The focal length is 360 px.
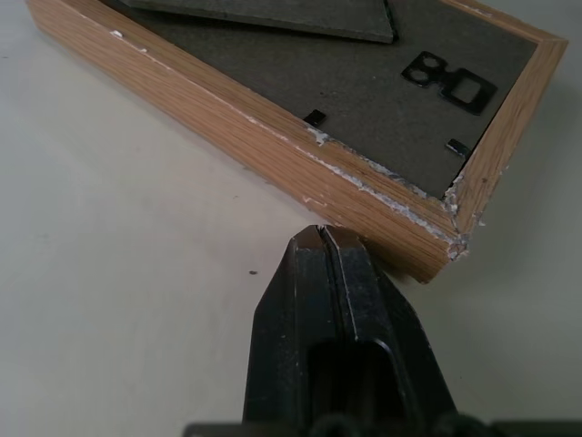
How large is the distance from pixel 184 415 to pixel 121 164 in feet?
0.26

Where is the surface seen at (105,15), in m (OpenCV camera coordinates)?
(-0.062, -0.069, 0.118)

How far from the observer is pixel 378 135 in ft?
0.34

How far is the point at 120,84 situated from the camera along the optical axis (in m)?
0.13

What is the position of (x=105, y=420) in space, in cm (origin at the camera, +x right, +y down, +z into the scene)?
(-4.1, 4.4, 7.9)

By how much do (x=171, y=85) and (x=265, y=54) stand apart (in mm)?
33

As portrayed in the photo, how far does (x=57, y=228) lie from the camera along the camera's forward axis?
0.10m

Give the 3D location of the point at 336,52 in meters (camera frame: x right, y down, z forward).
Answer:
(0.016, -0.058, 0.124)

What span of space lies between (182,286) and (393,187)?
0.200 feet

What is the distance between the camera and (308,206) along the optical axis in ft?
0.35

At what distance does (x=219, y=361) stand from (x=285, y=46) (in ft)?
0.33

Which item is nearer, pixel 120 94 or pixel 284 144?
pixel 284 144

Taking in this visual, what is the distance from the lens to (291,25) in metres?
0.12

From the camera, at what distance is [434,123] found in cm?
10.8

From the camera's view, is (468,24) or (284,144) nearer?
(284,144)

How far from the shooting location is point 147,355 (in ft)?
0.28

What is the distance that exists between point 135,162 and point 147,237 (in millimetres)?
29

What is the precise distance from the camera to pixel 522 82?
12.5cm

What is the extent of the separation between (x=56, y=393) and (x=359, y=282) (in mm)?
73

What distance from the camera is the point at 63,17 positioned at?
0.404 feet

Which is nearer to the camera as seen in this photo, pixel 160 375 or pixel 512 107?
pixel 160 375
